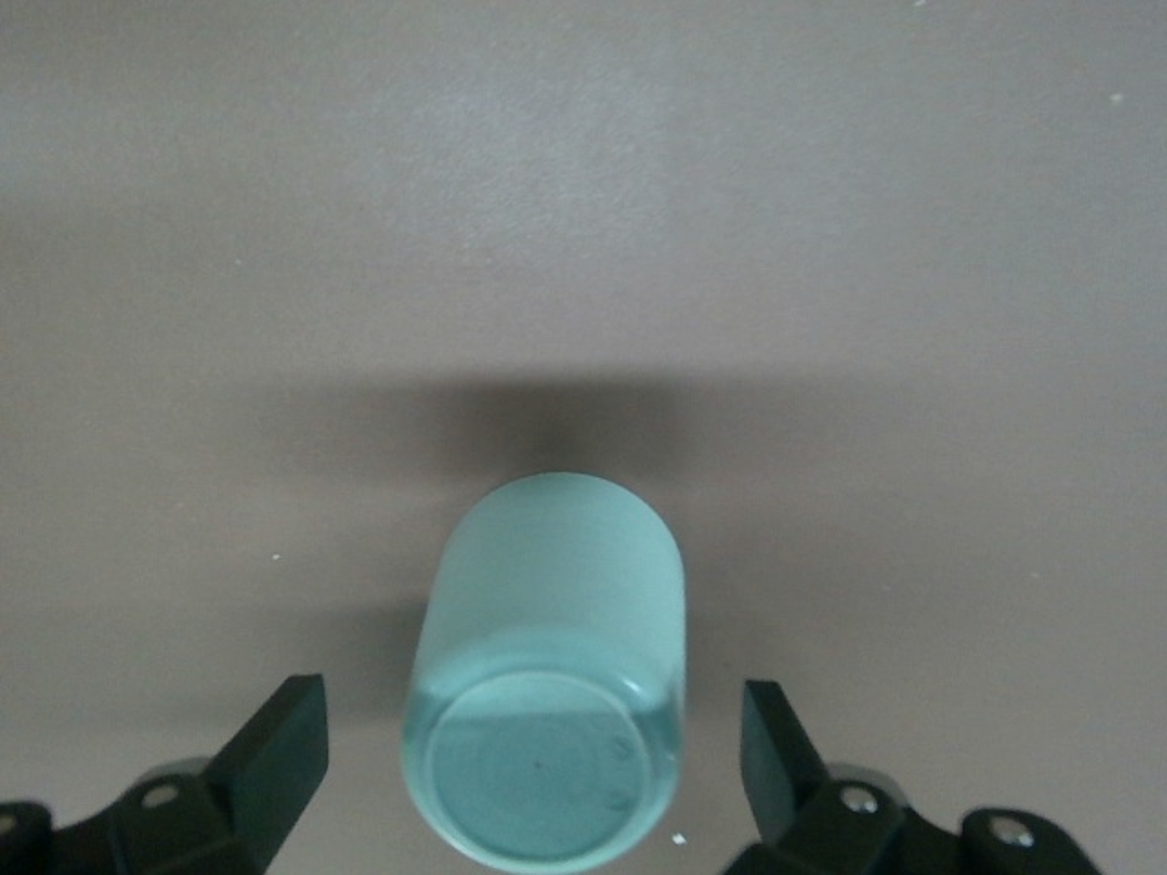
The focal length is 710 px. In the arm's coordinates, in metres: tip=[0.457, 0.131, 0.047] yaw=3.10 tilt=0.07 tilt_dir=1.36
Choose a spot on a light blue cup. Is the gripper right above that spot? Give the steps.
Light blue cup: at (540, 751)
Where the gripper would land: (541, 697)
Offset right in the image ≈ 0.002 m
Offset up in the image ≈ 0.008 m (measured in the arm's xy plane; from this camera angle, the point appears below the landing spot)
Image right, in the arm's axes = (cos(yaw), sin(yaw)) = (cos(3.10), sin(3.10)) = (-0.999, 0.042)
Image up, in the arm's axes = (-sin(yaw), cos(yaw)) = (-0.042, -0.999)
Move = offset right × image right + offset up × image up = 0.002 × (-0.999, 0.042) + 0.008 × (-0.042, -0.999) = (-0.002, -0.008) m
Goal = tip + move = (0.457, 0.131) + (-0.002, -0.008) = (0.455, 0.123) m
Length of the move = √((-0.002)² + (-0.008)²) = 0.008 m
Lined up (within 0.02 m)? 0.008 < 0.02, so yes
